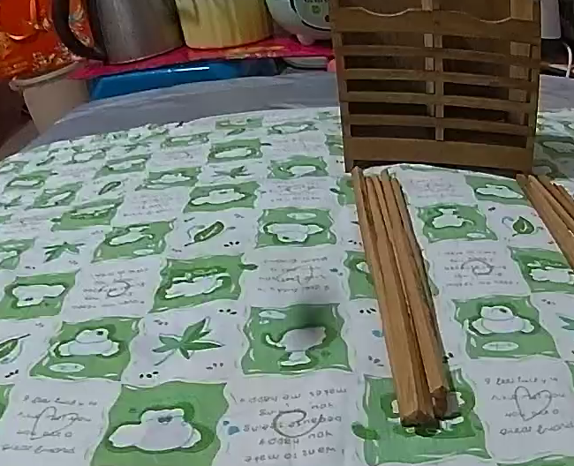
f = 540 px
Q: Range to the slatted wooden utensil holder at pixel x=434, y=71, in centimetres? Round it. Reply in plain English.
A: The depth is 35 cm.
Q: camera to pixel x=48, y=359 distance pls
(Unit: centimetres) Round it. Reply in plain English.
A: It's roughly 22 cm from the lens.
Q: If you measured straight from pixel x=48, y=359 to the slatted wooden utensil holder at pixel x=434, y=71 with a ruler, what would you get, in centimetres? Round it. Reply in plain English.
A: Roughly 29 cm in a straight line.
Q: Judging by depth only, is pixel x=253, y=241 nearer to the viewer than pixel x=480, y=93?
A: Yes
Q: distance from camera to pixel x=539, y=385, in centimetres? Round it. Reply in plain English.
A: 20 cm.
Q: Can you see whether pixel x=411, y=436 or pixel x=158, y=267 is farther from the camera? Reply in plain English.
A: Pixel x=158, y=267, it's more distant.
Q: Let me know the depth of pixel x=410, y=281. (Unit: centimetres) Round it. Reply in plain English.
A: 25 cm, roughly.
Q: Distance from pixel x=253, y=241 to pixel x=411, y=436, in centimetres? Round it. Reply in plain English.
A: Estimated: 15 cm.
